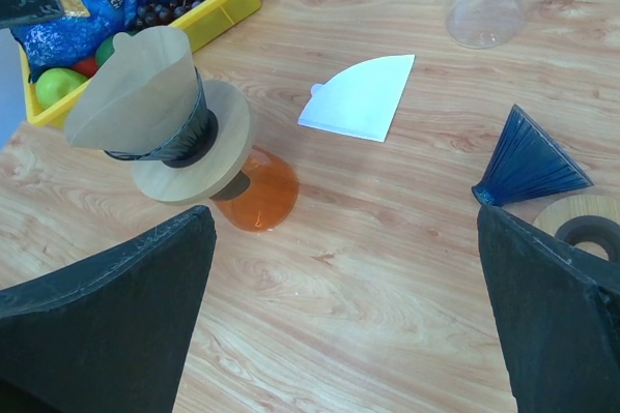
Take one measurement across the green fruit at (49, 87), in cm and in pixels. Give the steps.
Actual size: about 6.1 cm
Opposite edges: (36, 97), (73, 71)
Size in the image = sqrt((73 - 36)^2 + (97 - 71)^2) = 45 px
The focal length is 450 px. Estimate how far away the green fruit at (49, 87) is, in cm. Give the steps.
Depth = focal length * actual size / size in the image = 450 * 6.1 / 45 = 61.0 cm
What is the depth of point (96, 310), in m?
0.081
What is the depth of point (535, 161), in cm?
37.4
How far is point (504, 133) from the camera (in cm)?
39.6
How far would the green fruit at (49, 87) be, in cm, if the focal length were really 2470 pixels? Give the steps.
Depth = focal length * actual size / size in the image = 2470 * 6.1 / 45 = 334.8 cm
